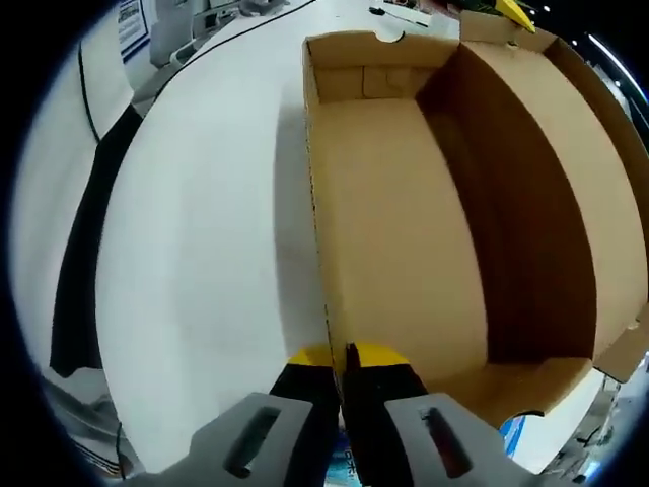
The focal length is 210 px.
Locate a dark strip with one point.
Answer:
(86, 254)

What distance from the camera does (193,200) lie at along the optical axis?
6.06 inches

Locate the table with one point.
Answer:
[203, 254]

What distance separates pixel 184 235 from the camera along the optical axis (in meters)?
0.145

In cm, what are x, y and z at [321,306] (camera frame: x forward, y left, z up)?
(14.7, 1.3, -4.2)

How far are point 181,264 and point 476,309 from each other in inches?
9.92

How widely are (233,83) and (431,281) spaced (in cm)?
34.0

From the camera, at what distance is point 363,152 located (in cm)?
16.6

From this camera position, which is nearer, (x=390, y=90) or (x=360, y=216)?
(x=360, y=216)

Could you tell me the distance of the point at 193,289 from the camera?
135mm

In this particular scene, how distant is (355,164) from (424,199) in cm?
6.5

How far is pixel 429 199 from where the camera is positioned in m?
0.170

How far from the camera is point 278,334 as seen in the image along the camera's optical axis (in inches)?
5.37

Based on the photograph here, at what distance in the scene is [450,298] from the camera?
156mm

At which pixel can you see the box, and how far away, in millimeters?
(406, 233), 161 millimeters

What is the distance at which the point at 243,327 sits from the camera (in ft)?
0.440

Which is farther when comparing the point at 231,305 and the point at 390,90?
the point at 390,90

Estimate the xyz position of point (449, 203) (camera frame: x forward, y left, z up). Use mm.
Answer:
(173, -98, 39)

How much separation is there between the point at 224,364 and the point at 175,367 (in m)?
0.050
